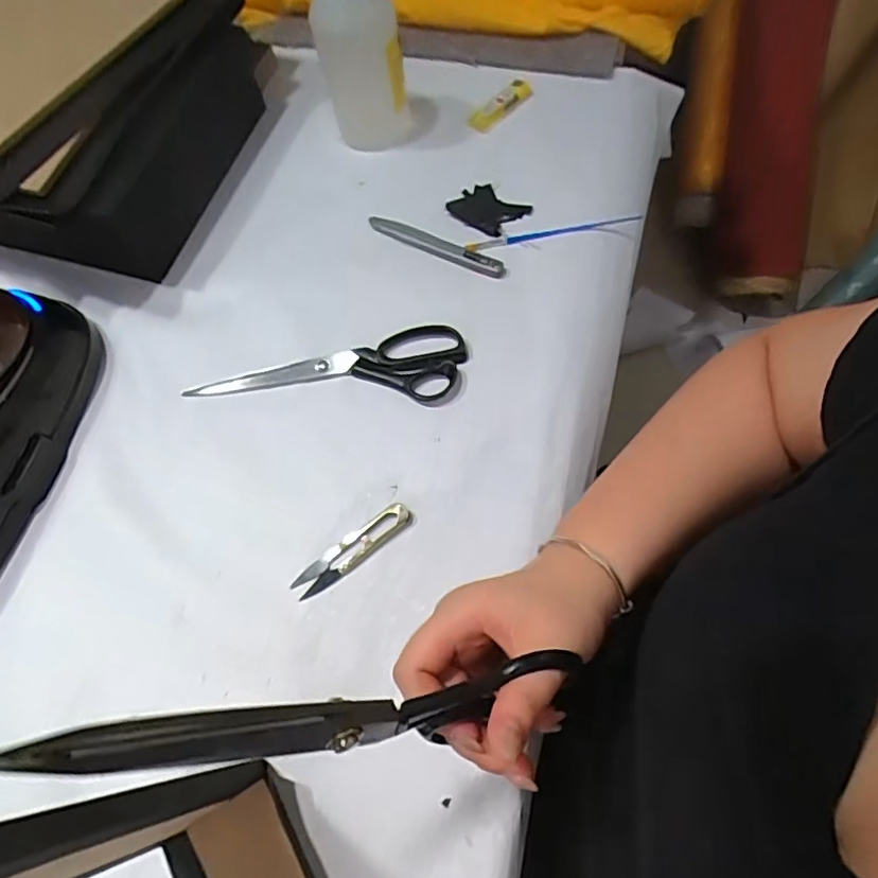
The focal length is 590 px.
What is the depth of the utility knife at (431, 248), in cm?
56.0
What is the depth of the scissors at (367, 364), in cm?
51.3
